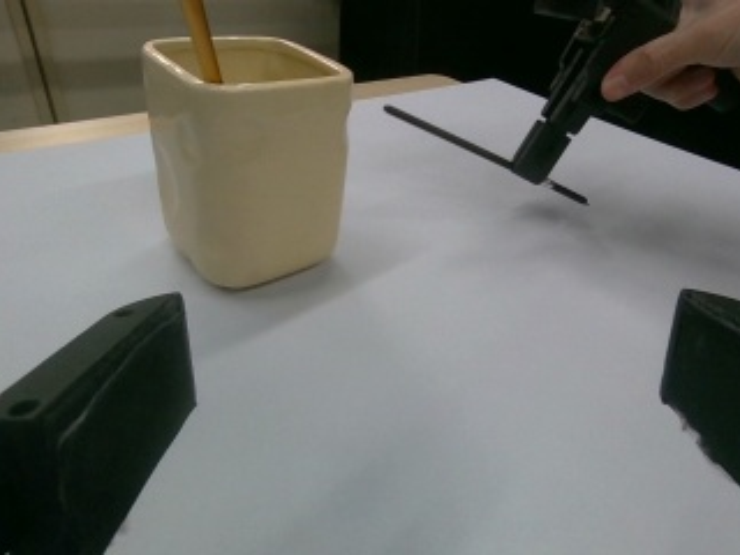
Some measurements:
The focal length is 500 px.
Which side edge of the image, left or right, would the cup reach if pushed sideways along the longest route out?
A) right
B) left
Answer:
A
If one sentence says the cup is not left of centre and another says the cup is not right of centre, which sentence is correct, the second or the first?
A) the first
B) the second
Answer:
B
